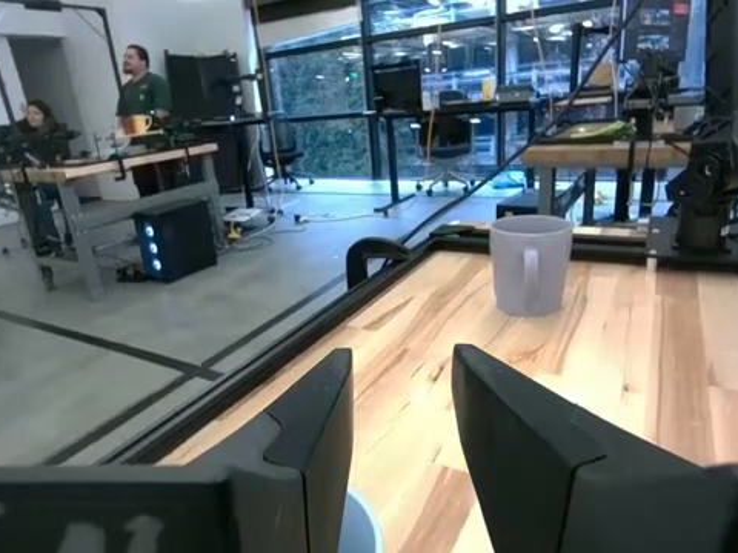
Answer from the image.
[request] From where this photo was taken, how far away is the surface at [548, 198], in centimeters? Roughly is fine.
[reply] 175
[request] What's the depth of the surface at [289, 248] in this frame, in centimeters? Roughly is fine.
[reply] 395
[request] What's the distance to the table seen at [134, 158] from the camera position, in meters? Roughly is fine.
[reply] 3.00
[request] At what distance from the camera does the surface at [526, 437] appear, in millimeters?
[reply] 70
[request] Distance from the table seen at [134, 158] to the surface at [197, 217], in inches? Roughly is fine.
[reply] 24
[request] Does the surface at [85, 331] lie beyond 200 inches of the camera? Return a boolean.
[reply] false
